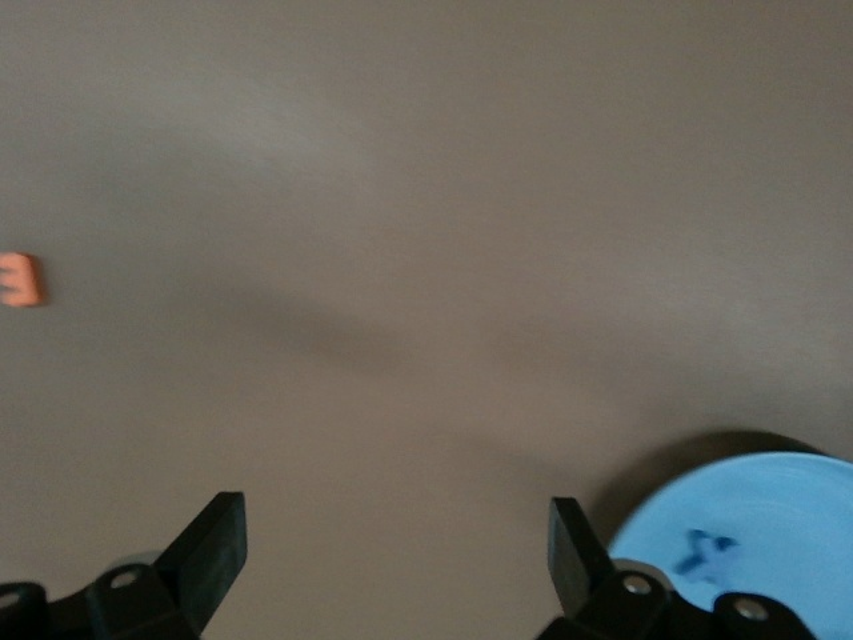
1. Would you need to subtract from the orange letter's x-coordinate to reach the centre's x?
(a) no
(b) yes
(a) no
2. A card covers exactly one half of the image, left or right. Which half must it be if the orange letter is hidden?
(a) right
(b) left
(b) left
